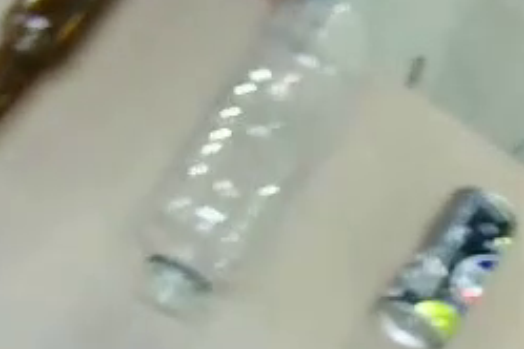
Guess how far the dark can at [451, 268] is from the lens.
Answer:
Looks like 48 cm.
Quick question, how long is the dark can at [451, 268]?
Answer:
I'd say 13 cm.
